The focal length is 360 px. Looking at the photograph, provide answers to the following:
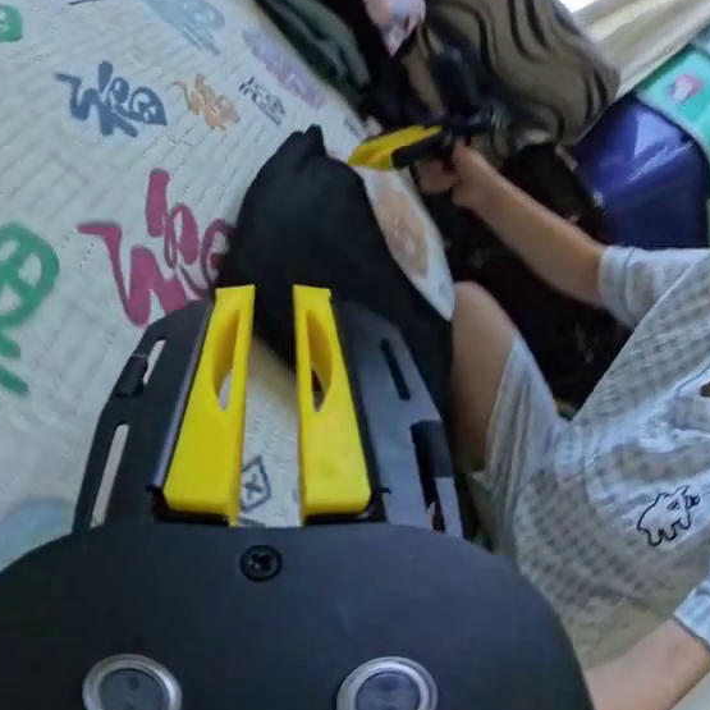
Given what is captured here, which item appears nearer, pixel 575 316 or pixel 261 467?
pixel 261 467

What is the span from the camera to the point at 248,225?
21.6 centimetres

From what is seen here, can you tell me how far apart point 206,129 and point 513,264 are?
765 mm

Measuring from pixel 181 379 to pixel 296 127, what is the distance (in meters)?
0.360

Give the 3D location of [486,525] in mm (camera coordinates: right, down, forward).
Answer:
(229, 289, 572)

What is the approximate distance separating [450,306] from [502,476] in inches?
11.20

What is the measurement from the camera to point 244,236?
212 millimetres

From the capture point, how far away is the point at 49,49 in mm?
112

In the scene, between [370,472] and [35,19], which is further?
[35,19]

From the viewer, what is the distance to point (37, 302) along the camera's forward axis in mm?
117

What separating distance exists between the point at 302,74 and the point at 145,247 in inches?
16.14

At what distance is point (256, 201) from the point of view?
8.94 inches

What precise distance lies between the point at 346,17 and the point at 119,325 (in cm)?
62.0

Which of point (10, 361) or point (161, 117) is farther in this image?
point (161, 117)

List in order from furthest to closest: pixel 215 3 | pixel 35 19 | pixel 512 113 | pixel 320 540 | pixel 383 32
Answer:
pixel 512 113, pixel 383 32, pixel 215 3, pixel 35 19, pixel 320 540

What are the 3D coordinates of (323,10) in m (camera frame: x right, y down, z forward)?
(-0.019, -0.545, 0.400)

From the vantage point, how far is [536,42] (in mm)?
598

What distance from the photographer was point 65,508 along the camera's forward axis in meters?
0.115

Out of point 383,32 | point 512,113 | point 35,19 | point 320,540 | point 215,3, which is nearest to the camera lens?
point 320,540

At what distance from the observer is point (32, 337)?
0.375 ft

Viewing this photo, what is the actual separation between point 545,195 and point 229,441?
0.925 meters

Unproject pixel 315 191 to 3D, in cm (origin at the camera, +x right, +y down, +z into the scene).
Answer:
(-3.1, -14.0, 28.7)

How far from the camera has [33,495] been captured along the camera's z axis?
4.13 inches
